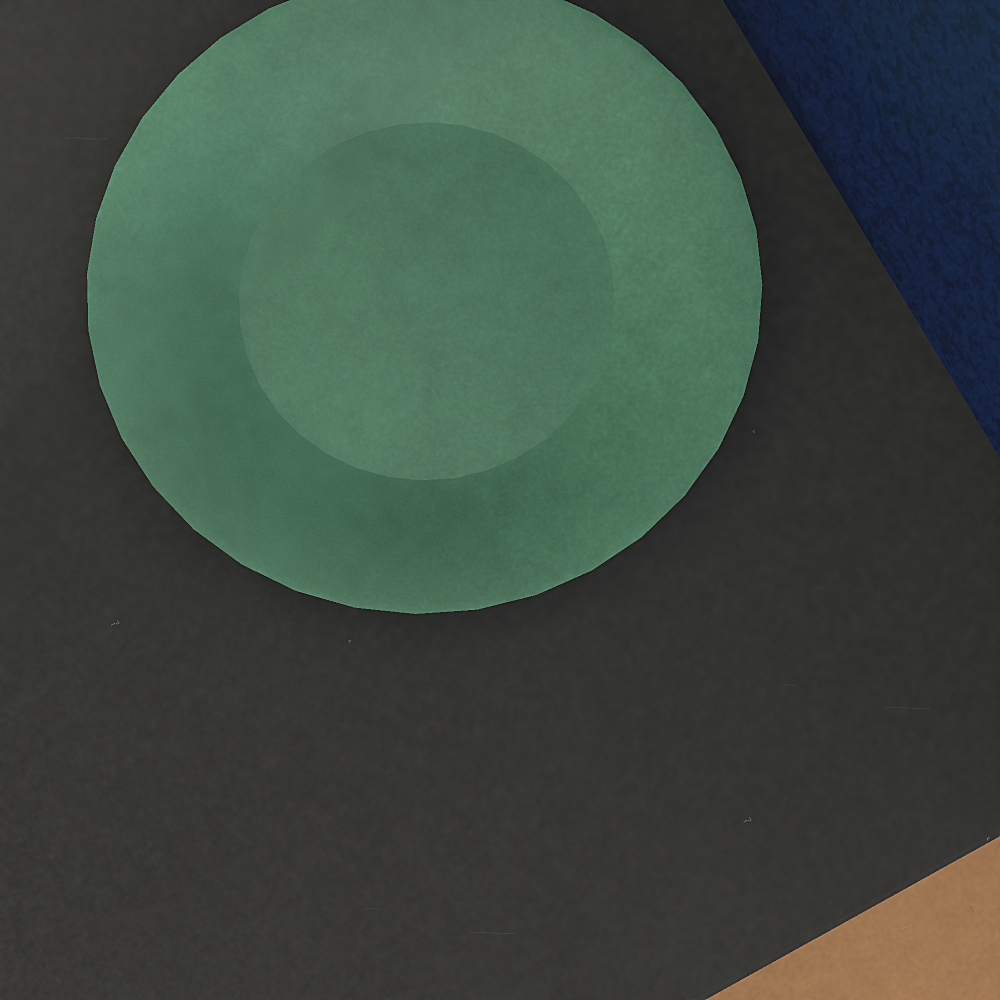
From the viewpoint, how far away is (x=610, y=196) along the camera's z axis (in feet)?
2.007

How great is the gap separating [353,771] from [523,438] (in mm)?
125

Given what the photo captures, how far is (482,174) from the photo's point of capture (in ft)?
2.023

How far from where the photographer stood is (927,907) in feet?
3.814

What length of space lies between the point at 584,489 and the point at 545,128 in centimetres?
13.2

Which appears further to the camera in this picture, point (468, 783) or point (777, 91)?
point (777, 91)

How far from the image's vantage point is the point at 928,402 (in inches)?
23.76

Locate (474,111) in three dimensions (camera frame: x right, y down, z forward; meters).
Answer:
(-0.009, -0.137, 0.620)

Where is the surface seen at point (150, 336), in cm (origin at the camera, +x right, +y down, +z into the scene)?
(-11.8, -5.5, 59.2)

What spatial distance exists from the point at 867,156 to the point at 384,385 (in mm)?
178

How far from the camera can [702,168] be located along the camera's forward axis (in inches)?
23.66

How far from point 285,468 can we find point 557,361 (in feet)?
0.327

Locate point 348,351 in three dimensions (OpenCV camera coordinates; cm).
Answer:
(-5.2, -5.1, 60.3)

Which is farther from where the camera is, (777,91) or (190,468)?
(777,91)

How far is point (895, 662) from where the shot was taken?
58.4cm

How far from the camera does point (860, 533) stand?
59.4 cm

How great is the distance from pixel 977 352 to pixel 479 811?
221mm

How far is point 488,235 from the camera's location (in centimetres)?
61.2

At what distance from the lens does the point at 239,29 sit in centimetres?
60.8

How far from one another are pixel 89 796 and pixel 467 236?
22.8cm
